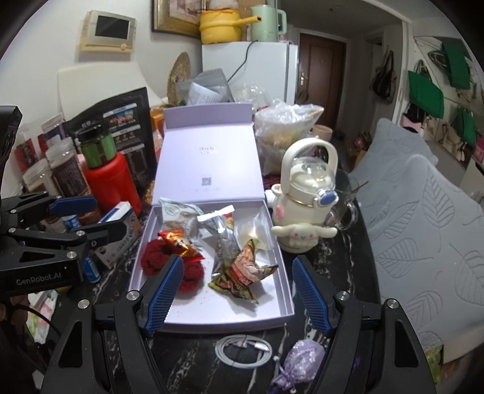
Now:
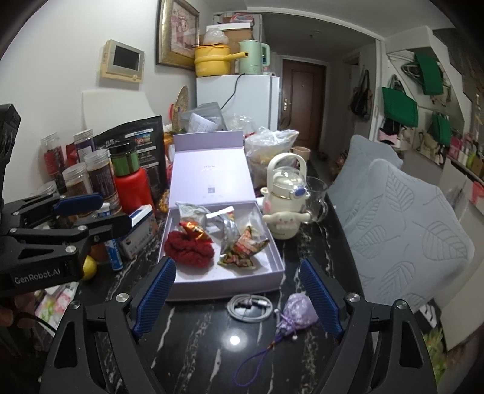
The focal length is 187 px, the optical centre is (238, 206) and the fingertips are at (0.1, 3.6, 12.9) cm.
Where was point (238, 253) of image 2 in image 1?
[234, 281]
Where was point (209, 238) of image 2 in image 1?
[197, 254]
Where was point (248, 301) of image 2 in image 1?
[242, 343]
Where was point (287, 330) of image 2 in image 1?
[285, 386]
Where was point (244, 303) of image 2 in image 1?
[237, 345]
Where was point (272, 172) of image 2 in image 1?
[290, 166]
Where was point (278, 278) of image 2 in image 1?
[284, 320]
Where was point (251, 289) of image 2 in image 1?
[248, 329]
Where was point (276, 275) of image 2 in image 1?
[283, 318]
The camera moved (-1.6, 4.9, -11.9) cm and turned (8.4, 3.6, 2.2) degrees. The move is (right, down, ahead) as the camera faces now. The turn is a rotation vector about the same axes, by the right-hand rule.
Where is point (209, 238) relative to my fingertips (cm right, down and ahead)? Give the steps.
In image 1: (197, 254)
Lens distortion: small
Without the rotation = (197, 254) rotated by (-8.4, -3.6, -2.2) degrees = (185, 288)
Disparity in y = 288 − 238 = 50 px
Pixels from centre = 288 − 206 = 82 px
Depth = (focal length × move down − pixels from centre × move ahead) ÷ disparity = (187 × 4.9 − 82 × (-11.9)) ÷ 50 = (916.3 − (-975.8)) ÷ 50 = 1892.1 ÷ 50 = 37.8 cm
Right of the camera ≈ -6.0 cm
Down from the camera ≈ 6.6 cm
From the fingertips = (right, down, depth) − fingertips = (-6.0, 6.6, 37.8) − (0.1, 3.6, 12.9) = (-6.1, 3.0, 24.9) cm
Would closing now pinch that exact spot? no
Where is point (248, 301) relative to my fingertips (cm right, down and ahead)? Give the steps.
In image 1: (242, 343)
Lens distortion: too large to triangulate
Depth ≈ 29.1 cm
Right of the camera ≈ 1.8 cm
Down from the camera ≈ 16.3 cm
From the fingertips = (right, down, depth) − fingertips = (1.8, 16.3, 29.1) − (0.1, 3.6, 12.9) = (1.7, 12.7, 16.2) cm
Would closing now pinch that exact spot? no
